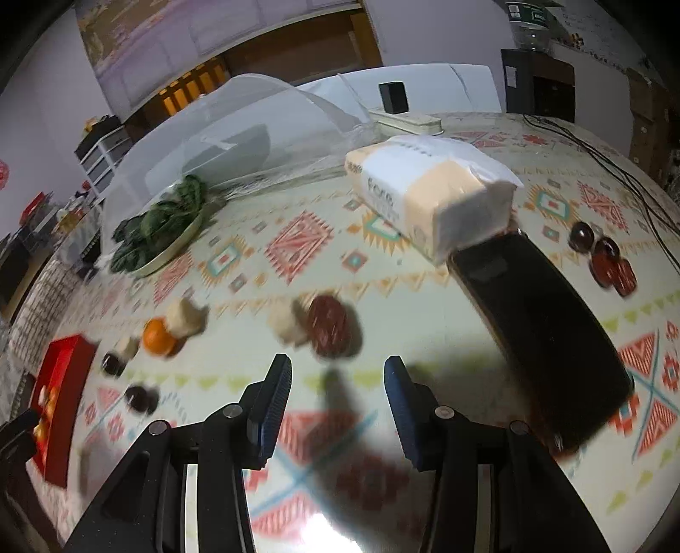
**The tissue pack seen at x=429, y=192: less than 24 cm from camera?**
Yes

**Find the real distance, not the image one, between the red date seen at x=330, y=326 and the tissue pack seen at x=429, y=192. Give it in cm.**
Approx. 10.6 cm

**hey which is further back, the spot at x=337, y=323 or the spot at x=143, y=292**
The spot at x=143, y=292

